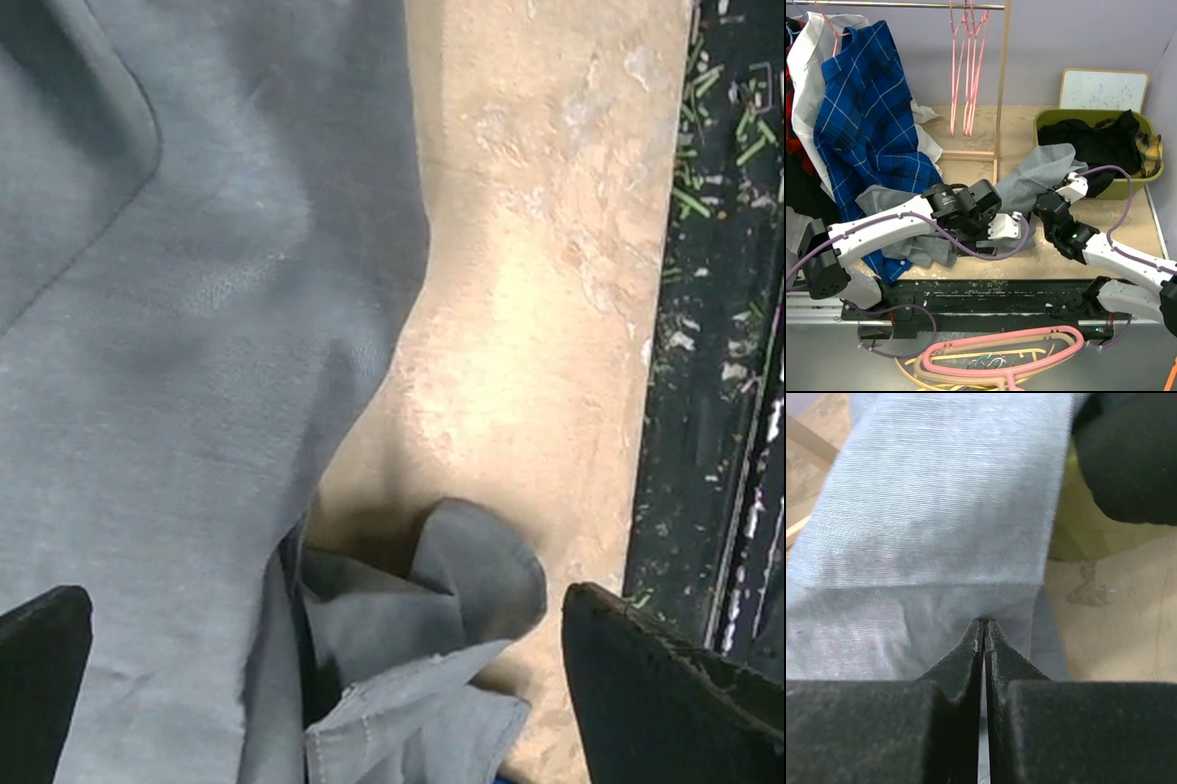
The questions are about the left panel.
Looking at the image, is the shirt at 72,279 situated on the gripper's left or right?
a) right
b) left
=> b
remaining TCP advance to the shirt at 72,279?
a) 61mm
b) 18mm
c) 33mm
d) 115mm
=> a
